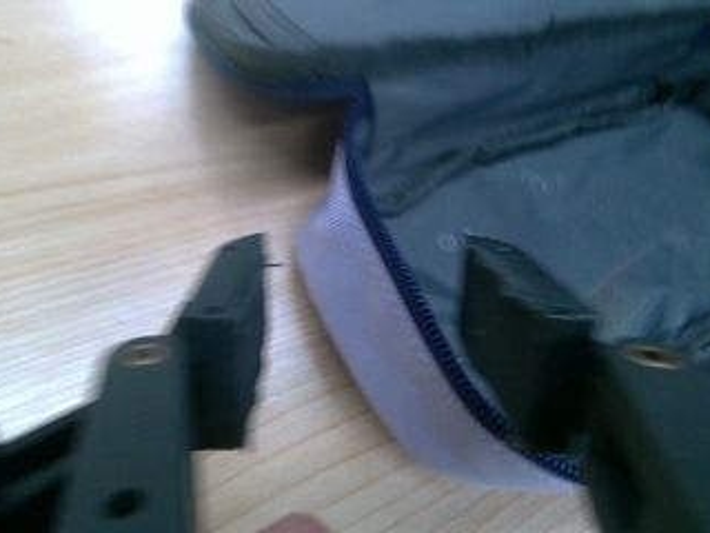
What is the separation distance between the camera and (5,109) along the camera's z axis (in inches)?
5.77

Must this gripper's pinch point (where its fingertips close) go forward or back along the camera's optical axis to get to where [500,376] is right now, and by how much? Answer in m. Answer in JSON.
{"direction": "back", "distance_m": 0.026}

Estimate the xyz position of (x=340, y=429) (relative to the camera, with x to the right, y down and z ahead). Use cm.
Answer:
(-0.4, 4.6, 13.5)

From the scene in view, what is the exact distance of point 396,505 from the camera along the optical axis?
130 mm

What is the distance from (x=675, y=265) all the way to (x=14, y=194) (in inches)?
8.82

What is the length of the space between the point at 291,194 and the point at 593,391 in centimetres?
11.5

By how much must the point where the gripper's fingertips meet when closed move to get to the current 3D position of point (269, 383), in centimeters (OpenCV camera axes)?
(-2.5, 3.1, 2.3)

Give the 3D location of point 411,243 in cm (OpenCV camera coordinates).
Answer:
(1.8, -0.8, 15.8)

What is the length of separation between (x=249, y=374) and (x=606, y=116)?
19.4 centimetres

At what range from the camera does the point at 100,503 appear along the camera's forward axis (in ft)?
0.15

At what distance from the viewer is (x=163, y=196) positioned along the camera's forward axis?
0.15 m

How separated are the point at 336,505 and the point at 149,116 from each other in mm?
137

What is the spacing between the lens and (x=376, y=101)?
144 millimetres

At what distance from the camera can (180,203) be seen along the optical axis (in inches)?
5.92

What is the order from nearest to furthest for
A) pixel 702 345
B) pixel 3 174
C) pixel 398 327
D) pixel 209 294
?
pixel 209 294
pixel 398 327
pixel 3 174
pixel 702 345

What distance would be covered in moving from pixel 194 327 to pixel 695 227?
20.2cm

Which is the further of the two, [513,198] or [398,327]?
[513,198]

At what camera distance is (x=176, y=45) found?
0.582ft

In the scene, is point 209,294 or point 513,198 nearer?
point 209,294

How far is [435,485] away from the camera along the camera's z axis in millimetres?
136

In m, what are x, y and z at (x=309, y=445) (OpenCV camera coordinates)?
(-0.013, 0.049, 0.131)

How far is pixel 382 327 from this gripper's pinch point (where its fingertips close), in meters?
0.01

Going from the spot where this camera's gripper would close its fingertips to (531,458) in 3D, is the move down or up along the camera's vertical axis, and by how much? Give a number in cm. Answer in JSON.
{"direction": "down", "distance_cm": 3.0}

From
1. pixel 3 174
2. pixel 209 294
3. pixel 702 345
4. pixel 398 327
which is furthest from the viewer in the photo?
pixel 702 345

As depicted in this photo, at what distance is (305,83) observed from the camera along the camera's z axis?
0.444 feet

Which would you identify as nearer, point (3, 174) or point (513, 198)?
point (3, 174)

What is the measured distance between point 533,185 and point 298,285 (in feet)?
0.33
